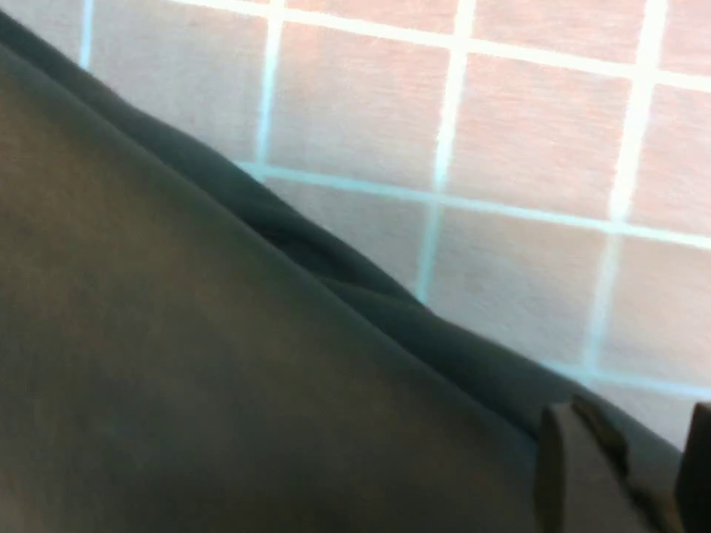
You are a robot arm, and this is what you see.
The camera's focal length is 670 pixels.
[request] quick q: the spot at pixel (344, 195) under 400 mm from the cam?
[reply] Yes.
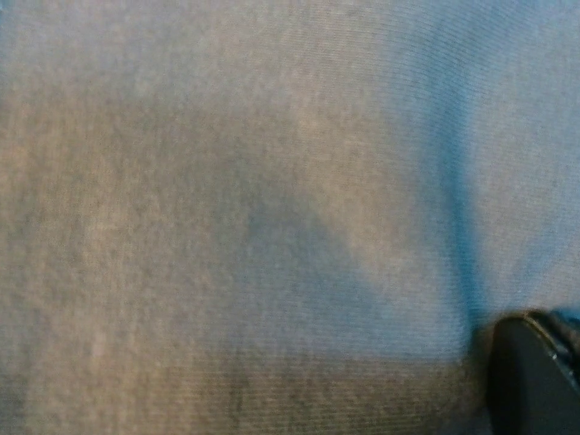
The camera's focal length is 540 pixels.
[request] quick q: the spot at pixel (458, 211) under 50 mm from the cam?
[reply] No.
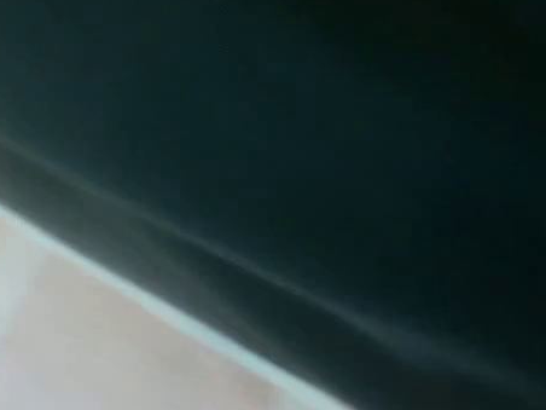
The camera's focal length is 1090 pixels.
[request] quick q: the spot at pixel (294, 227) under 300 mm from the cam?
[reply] Yes.
